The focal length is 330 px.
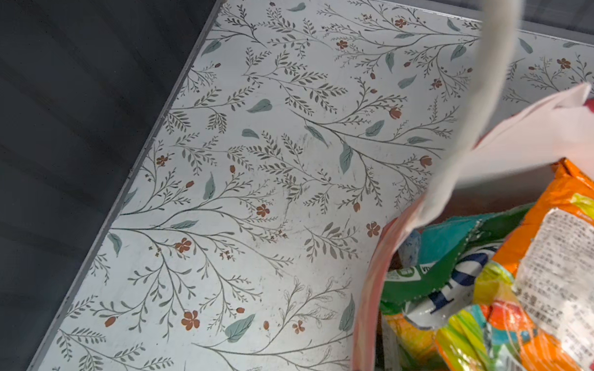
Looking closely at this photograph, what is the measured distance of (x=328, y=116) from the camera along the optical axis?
16.83 inches

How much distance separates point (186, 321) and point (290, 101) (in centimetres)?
26.8

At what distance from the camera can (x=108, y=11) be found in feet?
1.403

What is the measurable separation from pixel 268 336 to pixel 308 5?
1.404 feet

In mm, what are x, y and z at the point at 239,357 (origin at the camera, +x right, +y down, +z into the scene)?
(-53, 160, 336)

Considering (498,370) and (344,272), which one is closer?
(498,370)

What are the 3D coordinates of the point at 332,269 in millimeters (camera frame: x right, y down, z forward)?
(41, 86, 353)

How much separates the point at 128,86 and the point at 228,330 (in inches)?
12.20

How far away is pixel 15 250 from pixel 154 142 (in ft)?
0.530

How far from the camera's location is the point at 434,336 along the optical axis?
4.48 inches

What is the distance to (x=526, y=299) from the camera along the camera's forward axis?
104 millimetres

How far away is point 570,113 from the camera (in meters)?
0.114

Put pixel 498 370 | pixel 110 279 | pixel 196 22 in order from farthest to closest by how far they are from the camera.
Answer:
pixel 196 22 → pixel 110 279 → pixel 498 370

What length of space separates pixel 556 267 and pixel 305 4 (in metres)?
0.494

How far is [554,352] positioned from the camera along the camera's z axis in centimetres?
9.5

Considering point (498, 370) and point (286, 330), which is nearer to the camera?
point (498, 370)

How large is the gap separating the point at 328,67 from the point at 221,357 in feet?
1.149

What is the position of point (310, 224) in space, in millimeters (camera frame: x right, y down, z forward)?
(19, 42, 376)

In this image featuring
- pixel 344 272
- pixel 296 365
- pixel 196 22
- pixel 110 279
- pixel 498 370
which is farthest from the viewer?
pixel 196 22

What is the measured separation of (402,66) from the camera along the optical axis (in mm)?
440

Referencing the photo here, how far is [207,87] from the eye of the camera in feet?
1.545

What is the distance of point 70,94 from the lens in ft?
1.331

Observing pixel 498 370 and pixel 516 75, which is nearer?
pixel 498 370
